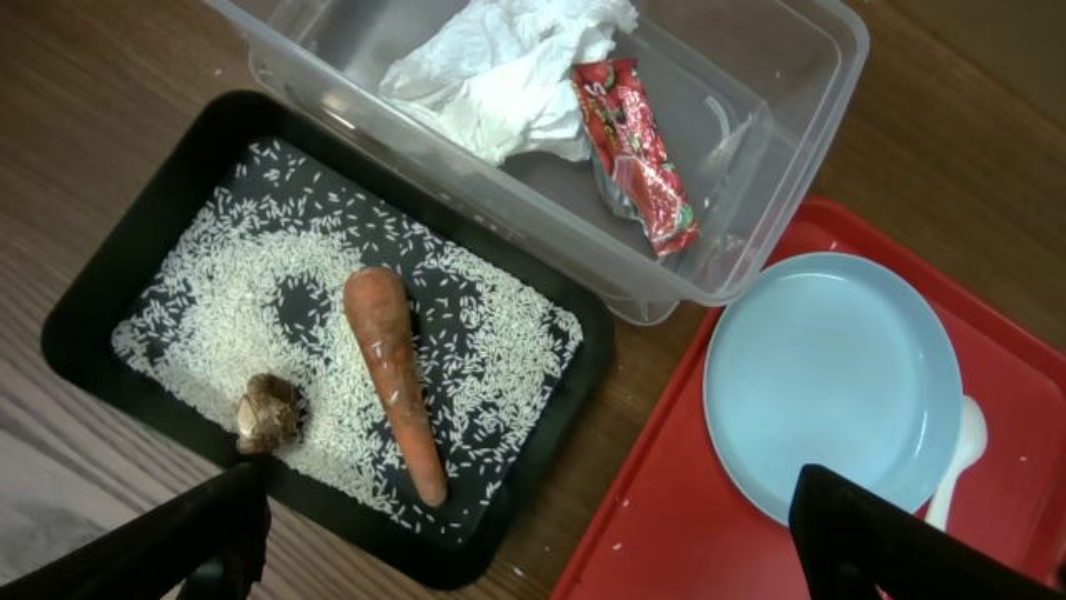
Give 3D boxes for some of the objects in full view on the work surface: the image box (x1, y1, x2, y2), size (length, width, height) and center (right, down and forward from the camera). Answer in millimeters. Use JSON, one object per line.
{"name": "black tray", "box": [42, 92, 613, 588], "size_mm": [278, 197, 37], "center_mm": [-107, 25, 320]}

